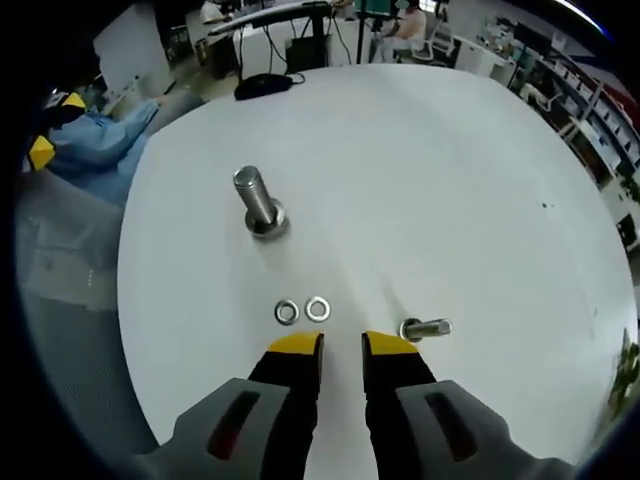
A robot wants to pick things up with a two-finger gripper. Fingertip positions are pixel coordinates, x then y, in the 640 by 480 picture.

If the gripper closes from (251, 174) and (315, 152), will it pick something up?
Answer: No

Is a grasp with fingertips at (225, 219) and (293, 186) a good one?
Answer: Yes

